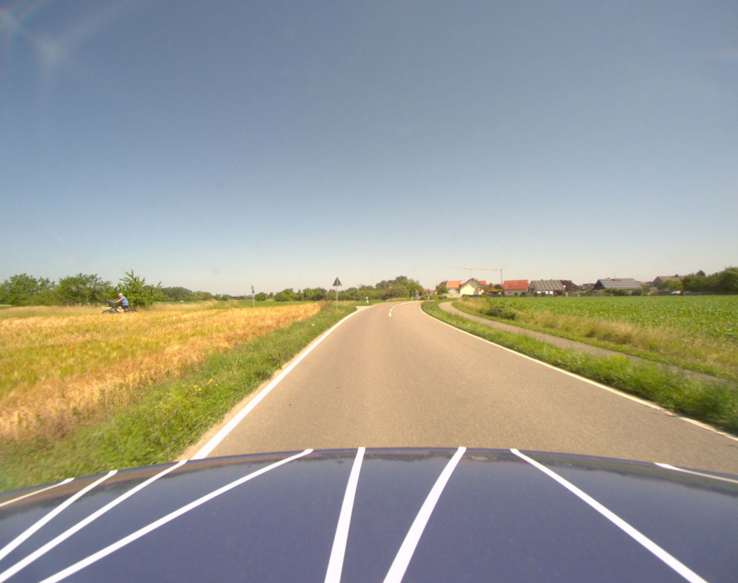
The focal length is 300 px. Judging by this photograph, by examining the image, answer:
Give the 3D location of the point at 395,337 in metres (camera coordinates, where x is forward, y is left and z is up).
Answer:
(11.46, -1.03, -1.78)

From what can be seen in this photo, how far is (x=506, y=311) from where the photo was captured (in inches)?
785

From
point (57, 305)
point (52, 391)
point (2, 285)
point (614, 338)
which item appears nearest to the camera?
point (52, 391)

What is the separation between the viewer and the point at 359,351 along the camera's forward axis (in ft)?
28.7

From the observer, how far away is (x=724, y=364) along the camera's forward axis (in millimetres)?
7762

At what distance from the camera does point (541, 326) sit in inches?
625

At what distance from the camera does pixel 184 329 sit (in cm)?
1308

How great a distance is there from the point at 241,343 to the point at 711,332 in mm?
21628

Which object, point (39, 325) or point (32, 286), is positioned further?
point (32, 286)

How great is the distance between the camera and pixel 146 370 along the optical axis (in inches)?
216

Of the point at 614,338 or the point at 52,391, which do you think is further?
the point at 614,338

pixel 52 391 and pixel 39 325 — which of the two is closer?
pixel 52 391

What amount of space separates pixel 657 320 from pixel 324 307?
23249 mm

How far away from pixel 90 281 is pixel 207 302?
25.7 metres

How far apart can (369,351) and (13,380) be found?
8.01m

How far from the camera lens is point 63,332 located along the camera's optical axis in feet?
39.1

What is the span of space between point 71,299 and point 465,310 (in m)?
51.9

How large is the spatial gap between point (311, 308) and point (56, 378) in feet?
51.7

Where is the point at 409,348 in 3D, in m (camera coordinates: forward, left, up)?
(9.19, -1.23, -1.76)

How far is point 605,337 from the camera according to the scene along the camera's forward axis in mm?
11570

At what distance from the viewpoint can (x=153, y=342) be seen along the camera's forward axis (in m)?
10.2

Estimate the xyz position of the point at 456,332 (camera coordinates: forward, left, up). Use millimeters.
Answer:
(13423, -3919, -1850)

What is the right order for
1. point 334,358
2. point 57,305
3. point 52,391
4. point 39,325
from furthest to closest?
point 57,305
point 39,325
point 334,358
point 52,391
